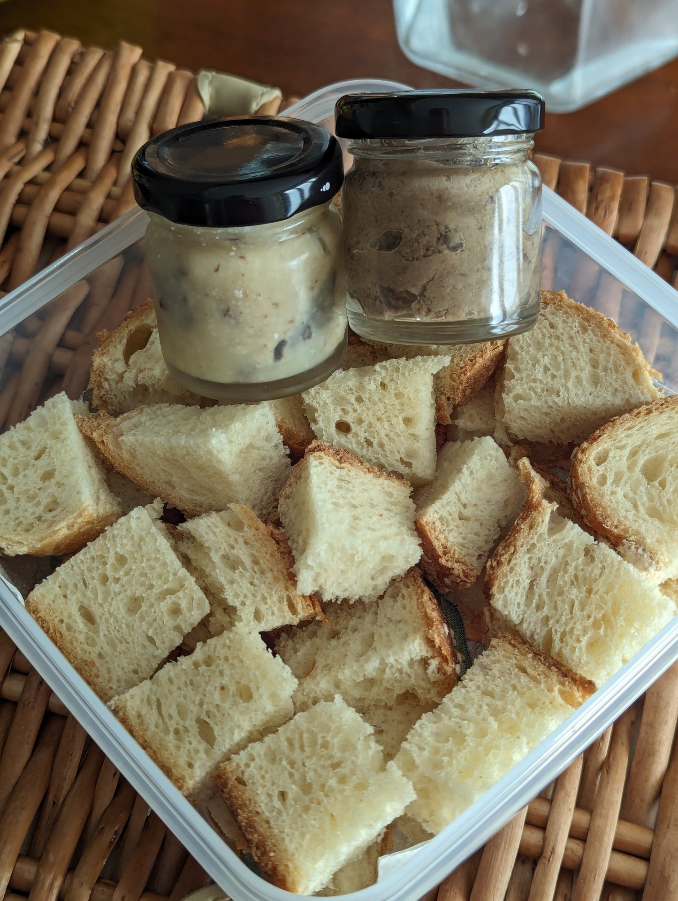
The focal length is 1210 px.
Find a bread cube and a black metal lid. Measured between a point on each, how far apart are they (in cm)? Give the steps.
Bread cube: at (120, 604), depth ≈ 28.4 cm
Black metal lid: at (238, 170), depth ≈ 26.4 cm
Gap in the image plane ≈ 10.1 cm
Depth gap = 28.4 − 26.4 = 2.0 cm
Distance = √(gap in the image plane² + depth gap²) = √(10.1² + 2.0²) = 10.3 cm
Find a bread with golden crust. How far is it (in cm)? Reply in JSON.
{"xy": [313, 796], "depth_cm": 25.8}
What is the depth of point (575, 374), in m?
0.309
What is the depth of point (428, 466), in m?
0.308
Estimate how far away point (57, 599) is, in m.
0.286
